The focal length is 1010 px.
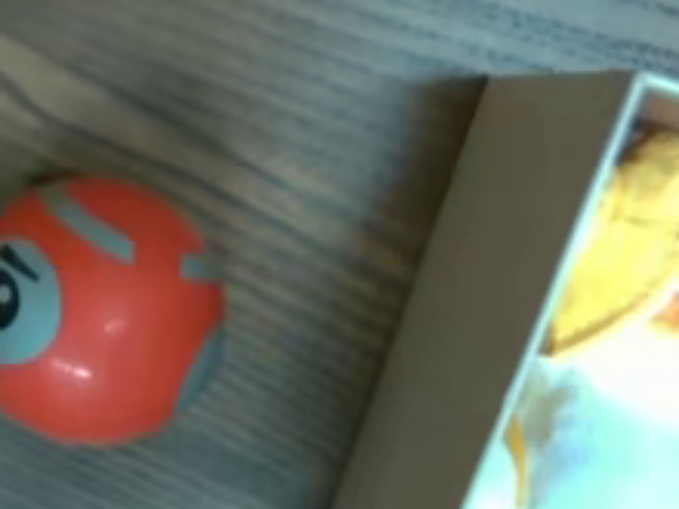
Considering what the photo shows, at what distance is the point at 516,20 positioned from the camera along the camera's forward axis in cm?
24.8

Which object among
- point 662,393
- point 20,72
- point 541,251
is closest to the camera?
point 541,251

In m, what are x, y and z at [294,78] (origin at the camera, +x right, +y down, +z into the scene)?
(-0.012, -0.042, 0.244)

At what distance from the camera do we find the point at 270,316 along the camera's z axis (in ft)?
0.828

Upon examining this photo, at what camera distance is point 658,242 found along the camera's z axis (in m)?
0.210

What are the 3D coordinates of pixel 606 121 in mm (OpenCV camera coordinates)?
(39, -20, 159)

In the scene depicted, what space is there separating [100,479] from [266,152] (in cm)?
9.5

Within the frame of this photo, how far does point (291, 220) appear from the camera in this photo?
0.818 feet

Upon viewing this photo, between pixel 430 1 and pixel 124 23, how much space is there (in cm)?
7.2

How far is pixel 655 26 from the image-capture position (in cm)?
25.2

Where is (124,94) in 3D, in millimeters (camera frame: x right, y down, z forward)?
(-52, -38, 240)

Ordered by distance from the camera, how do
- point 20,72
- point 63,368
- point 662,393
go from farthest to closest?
1. point 20,72
2. point 662,393
3. point 63,368

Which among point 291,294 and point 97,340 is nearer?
point 97,340

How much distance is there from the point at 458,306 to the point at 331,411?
0.067m

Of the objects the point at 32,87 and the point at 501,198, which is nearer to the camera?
the point at 501,198

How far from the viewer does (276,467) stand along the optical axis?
25.9 centimetres

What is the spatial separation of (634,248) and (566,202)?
2.16 inches

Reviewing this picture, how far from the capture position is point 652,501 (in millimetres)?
205

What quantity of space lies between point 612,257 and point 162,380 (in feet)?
0.306

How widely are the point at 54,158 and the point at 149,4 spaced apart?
0.043 metres

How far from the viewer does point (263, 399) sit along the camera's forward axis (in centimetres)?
25.6

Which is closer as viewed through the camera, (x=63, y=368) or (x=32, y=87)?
(x=63, y=368)

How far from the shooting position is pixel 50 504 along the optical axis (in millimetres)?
254
